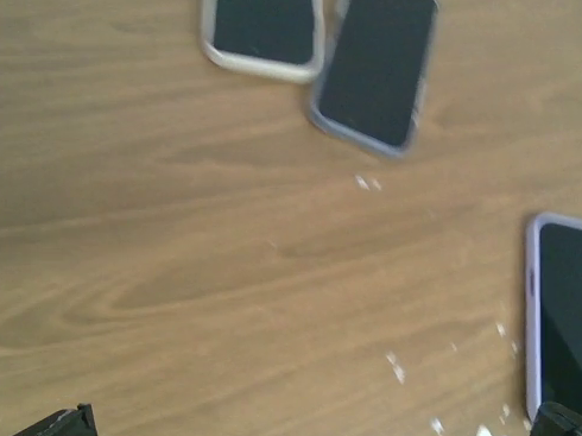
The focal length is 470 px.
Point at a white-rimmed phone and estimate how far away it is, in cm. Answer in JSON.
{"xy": [264, 29], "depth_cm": 29.7}
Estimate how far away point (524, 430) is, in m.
0.302
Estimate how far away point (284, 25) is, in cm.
30.3
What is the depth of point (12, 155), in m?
0.245
